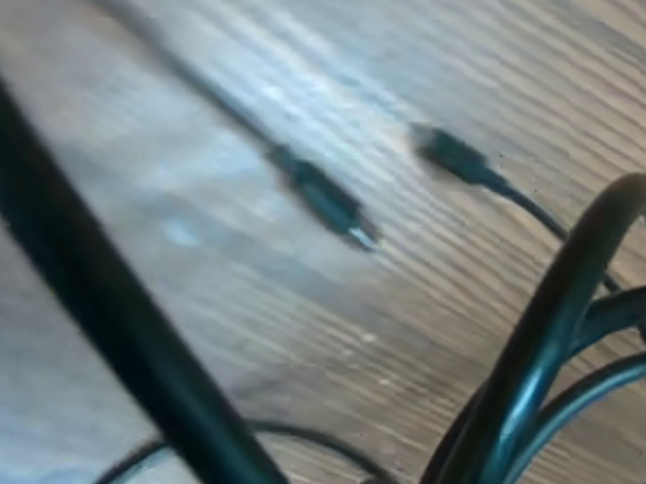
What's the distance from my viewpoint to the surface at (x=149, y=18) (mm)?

About 237 mm

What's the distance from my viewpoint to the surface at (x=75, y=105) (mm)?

About 234 mm

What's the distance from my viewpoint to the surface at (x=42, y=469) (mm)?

About 243 mm

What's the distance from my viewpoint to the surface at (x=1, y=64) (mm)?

About 227 mm

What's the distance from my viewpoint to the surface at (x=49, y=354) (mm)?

About 240 mm

